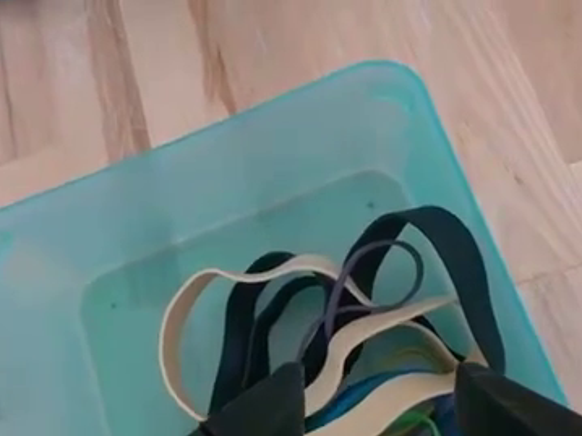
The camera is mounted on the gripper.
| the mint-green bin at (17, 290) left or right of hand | left |
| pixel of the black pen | no black pen in this image |
